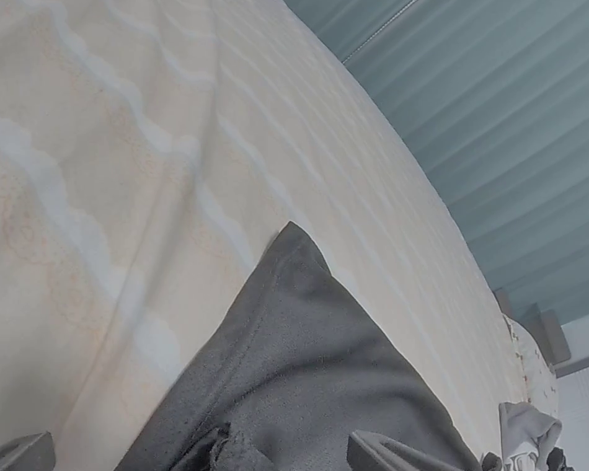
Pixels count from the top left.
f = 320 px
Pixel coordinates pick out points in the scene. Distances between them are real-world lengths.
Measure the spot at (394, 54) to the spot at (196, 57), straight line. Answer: 136.0 centimeters
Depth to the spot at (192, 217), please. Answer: 15.3 centimeters
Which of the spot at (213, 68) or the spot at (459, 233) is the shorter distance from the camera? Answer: the spot at (213, 68)
